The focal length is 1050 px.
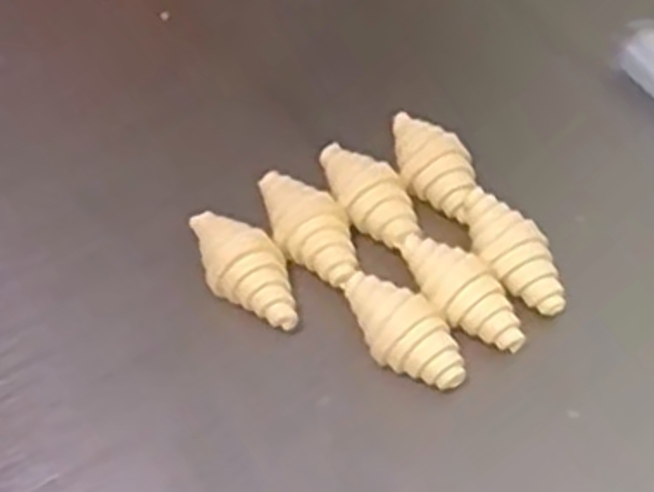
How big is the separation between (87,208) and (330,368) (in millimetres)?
230

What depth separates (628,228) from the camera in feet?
2.368

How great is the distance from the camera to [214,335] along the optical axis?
0.691 meters

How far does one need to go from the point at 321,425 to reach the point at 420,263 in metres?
0.123

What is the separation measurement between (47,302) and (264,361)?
6.01 inches

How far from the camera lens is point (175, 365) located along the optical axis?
67.7cm

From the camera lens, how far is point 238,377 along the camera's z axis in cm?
66.6

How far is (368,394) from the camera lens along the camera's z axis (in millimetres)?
656

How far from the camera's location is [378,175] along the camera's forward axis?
72.6 centimetres

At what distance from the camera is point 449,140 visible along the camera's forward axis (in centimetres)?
73.9

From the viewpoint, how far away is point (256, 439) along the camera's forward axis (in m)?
0.639

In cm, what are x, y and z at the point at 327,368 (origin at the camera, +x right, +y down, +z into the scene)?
(0.1, 7.8, 66.8)

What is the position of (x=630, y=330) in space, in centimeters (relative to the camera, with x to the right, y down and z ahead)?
(20.3, 5.6, 67.9)

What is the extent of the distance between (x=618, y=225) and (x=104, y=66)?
43.3 cm

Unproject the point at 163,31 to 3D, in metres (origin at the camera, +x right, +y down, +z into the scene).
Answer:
(-0.130, -0.173, 0.894)

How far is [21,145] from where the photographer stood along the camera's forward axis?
0.821 m
